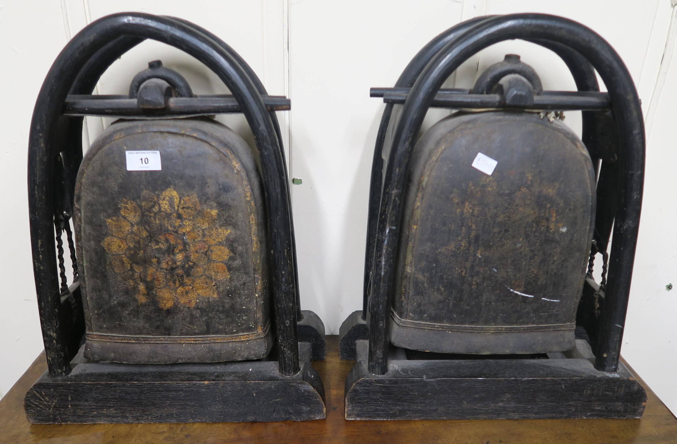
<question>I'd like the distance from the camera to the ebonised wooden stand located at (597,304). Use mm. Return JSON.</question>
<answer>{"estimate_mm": 756}</answer>
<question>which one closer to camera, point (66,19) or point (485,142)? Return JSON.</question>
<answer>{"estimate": "point (485,142)"}</answer>
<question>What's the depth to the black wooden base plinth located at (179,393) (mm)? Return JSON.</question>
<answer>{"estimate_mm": 698}</answer>
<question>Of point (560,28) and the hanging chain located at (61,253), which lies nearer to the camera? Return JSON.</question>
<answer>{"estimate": "point (560,28)"}</answer>
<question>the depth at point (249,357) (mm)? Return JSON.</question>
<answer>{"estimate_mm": 707}</answer>
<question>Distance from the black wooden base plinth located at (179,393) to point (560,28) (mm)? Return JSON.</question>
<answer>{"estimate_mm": 670}</answer>
